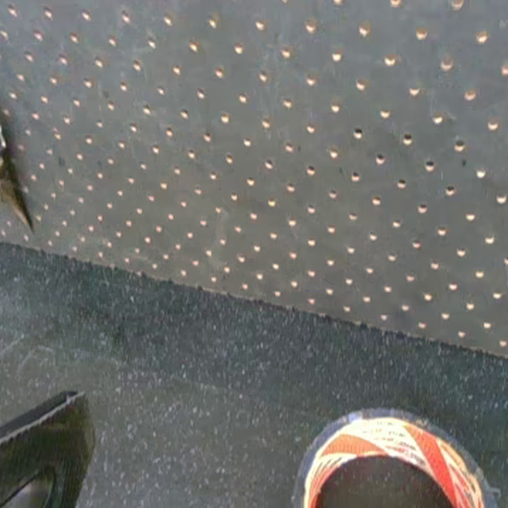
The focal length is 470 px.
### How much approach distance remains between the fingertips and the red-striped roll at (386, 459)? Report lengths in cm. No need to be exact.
11 cm

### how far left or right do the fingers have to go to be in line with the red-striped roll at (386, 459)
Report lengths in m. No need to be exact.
0.05 m right

